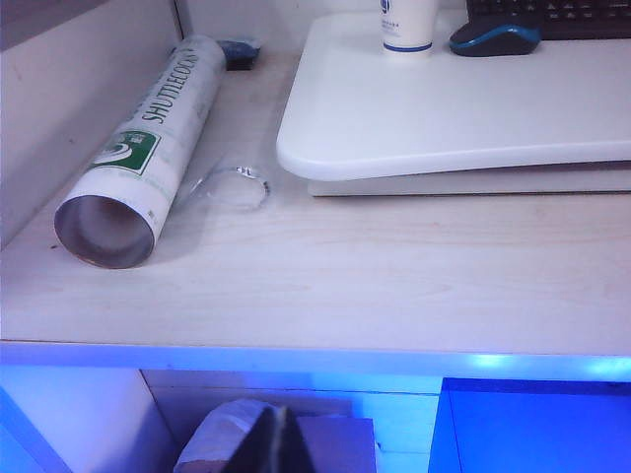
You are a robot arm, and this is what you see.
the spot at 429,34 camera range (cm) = 47
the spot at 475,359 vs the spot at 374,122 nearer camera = spot at 475,359
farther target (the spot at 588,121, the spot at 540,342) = spot at 588,121
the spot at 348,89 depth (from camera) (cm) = 43
